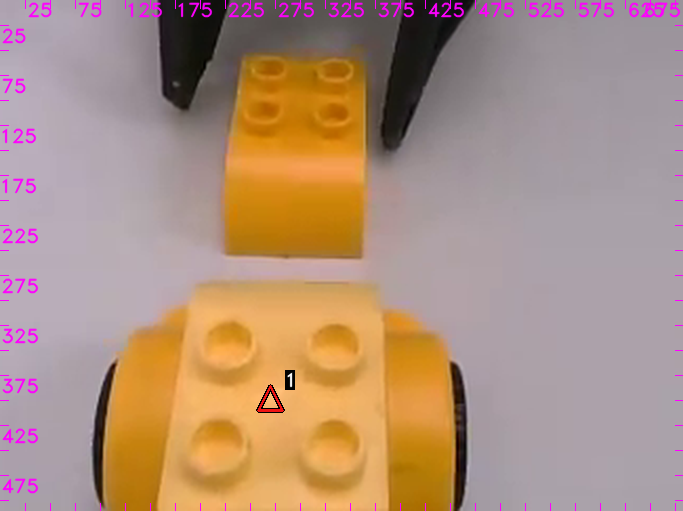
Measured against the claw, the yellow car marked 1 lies left.
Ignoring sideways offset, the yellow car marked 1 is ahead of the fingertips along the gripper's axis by 3 centimeters.
